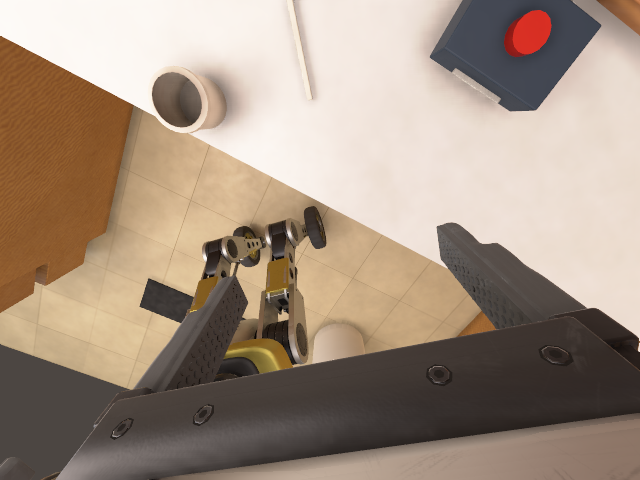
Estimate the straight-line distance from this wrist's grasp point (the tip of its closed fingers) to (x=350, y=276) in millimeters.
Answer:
1432

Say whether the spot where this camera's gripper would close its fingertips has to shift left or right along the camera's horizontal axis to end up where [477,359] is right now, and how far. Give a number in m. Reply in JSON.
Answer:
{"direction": "right", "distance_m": 0.022}

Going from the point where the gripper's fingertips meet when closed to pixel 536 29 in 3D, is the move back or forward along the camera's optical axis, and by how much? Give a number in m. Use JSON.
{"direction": "forward", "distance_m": 0.119}

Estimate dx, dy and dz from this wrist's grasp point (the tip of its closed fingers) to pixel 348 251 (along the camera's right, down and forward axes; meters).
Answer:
(0.147, 0.048, 1.346)

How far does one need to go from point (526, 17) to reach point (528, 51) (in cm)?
3.0

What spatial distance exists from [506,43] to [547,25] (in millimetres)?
34

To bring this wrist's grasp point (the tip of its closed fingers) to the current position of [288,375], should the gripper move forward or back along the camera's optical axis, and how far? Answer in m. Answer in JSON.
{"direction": "back", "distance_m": 0.089}

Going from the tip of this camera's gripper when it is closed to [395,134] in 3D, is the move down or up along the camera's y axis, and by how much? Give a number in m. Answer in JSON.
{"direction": "up", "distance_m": 0.171}

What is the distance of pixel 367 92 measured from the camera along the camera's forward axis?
38.5 cm

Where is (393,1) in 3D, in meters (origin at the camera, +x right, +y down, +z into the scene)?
(0.092, -0.298, 0.344)

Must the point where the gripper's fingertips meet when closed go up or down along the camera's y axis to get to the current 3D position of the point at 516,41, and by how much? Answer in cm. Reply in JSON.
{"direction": "up", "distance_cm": 21.4}

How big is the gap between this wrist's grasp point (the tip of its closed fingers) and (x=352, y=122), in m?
0.314

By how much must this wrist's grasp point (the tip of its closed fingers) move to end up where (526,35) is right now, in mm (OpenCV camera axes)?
(197, -218, 121)

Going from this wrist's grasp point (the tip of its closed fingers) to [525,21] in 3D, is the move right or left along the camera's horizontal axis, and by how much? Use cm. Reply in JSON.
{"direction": "right", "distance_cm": 19.2}

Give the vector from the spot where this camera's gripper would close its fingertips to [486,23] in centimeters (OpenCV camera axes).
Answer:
(16.2, -23.7, 13.0)

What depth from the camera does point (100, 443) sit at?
0.200 ft

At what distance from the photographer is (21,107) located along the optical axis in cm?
79.5

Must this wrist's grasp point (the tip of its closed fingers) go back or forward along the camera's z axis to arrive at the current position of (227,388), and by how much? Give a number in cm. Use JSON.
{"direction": "back", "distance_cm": 8.7}

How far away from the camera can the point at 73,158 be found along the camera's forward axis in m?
1.055

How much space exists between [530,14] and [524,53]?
0.105 feet
